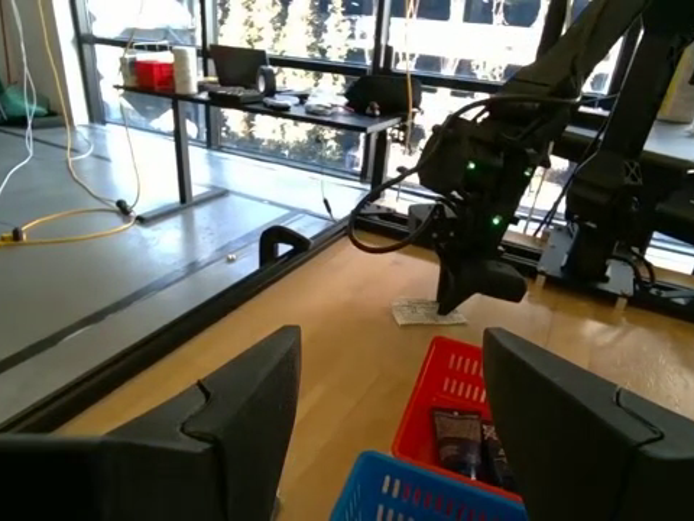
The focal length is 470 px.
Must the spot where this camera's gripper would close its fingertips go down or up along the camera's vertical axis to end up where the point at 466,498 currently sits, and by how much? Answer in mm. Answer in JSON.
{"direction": "down", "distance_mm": 132}

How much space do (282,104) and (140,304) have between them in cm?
110.8

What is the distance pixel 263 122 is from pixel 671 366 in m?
3.580

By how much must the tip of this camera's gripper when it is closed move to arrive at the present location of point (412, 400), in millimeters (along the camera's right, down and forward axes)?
(43, 93, 269)

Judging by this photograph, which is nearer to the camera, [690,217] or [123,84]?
[690,217]

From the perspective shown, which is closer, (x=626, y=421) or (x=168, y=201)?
(x=626, y=421)

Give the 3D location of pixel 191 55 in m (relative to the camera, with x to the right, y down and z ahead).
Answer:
(-0.769, -1.011, 2.310)

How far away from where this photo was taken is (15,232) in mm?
2508

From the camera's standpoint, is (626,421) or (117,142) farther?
(117,142)

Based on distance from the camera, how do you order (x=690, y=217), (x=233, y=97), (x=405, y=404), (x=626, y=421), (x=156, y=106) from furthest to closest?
(x=156, y=106) → (x=233, y=97) → (x=690, y=217) → (x=405, y=404) → (x=626, y=421)

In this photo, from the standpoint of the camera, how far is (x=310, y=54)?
11.456ft

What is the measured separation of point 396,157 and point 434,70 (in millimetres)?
915

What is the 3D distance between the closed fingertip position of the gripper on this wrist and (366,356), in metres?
0.398

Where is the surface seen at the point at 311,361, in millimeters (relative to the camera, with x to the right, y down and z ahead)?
(-37, 104, 483)

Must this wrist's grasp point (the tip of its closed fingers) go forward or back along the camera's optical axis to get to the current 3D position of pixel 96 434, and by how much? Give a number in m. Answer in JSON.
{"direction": "forward", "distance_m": 0.267}

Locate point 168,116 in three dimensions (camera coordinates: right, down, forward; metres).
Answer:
(-1.527, -1.228, 3.993)

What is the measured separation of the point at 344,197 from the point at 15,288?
208.2 cm

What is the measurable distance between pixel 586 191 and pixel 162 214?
2.757 meters

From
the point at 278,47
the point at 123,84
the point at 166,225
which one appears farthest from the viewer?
the point at 278,47

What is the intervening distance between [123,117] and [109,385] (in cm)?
441.3

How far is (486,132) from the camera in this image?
1.508 ft

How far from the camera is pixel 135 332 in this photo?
1.882 m

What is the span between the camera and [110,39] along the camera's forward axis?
13.184 ft

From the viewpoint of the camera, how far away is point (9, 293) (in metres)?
2.055

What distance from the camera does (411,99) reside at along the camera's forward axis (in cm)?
225.0

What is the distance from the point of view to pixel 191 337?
0.501 m

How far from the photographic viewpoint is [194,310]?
516 mm
